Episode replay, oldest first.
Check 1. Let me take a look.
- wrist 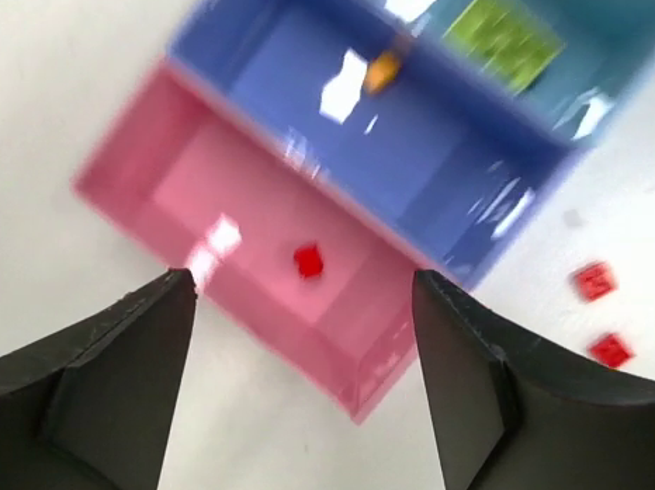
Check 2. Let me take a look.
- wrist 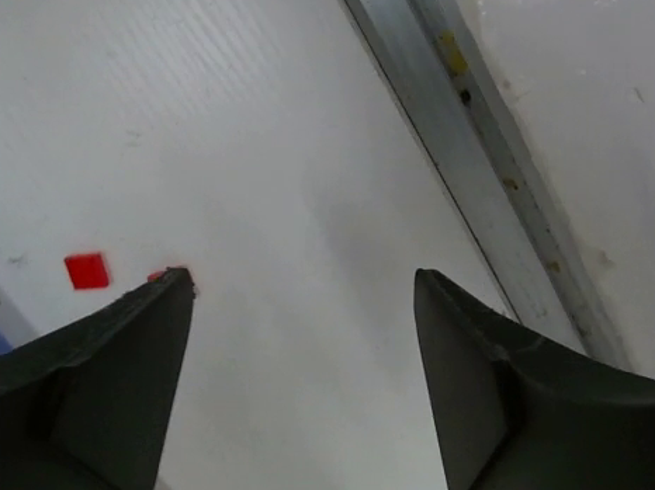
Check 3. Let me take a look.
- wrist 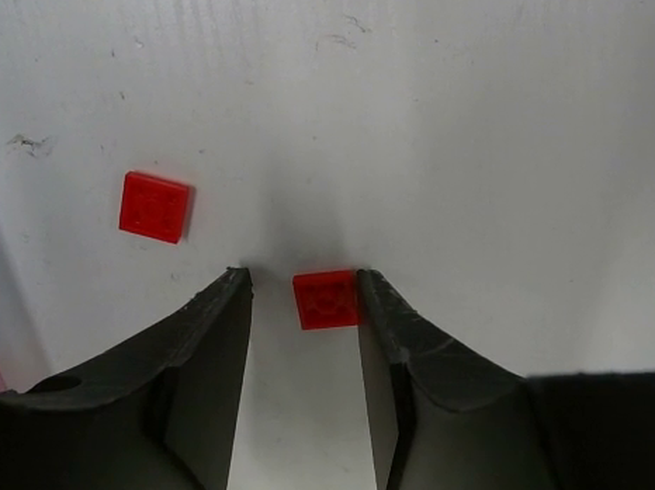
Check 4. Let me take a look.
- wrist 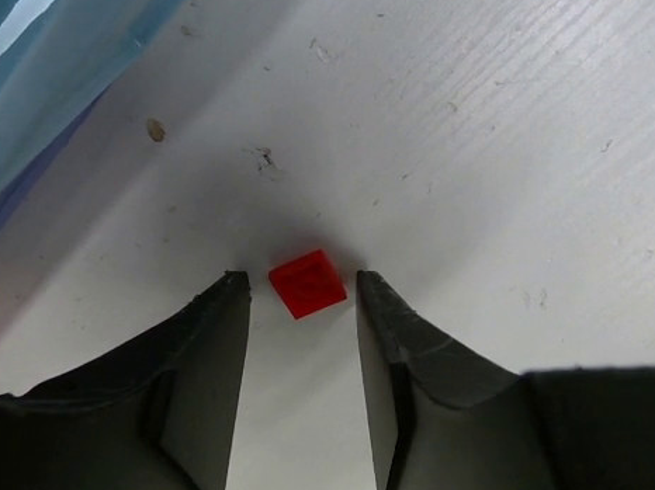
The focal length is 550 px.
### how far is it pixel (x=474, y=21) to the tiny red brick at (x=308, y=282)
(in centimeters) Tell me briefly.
About 7.5 centimeters apart.

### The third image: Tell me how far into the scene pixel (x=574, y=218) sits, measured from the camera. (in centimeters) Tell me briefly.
It's about 14.0 centimeters away.

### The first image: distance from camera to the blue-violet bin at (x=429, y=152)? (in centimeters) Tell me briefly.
Looks like 29.4 centimeters.

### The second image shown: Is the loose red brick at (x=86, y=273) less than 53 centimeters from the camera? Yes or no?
yes

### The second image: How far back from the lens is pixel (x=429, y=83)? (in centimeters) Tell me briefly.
19.8 centimeters or so.

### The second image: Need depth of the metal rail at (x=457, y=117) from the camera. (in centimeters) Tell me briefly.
It's 20.2 centimeters away.

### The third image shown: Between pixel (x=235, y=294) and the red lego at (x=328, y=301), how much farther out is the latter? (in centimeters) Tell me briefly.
2.0 centimeters farther.

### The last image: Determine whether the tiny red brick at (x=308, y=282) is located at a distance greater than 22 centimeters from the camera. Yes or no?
no

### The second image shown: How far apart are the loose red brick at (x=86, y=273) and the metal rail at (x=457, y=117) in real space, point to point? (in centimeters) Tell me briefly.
Around 17.0 centimeters.

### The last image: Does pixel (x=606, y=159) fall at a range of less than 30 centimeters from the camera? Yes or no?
yes

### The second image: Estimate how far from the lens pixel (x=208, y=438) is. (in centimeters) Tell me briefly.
27.7 centimeters from the camera.

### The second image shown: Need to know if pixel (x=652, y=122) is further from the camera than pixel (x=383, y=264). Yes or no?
no

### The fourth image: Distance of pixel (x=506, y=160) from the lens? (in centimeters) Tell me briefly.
Pixel (x=506, y=160) sits about 13.5 centimeters away.

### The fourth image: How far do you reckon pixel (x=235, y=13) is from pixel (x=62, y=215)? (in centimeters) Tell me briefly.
approx 6.7 centimeters

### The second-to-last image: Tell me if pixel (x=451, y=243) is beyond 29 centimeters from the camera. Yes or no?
no

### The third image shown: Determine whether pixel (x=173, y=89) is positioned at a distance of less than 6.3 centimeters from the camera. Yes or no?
no

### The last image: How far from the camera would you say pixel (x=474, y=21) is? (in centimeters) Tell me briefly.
11.7 centimeters from the camera.

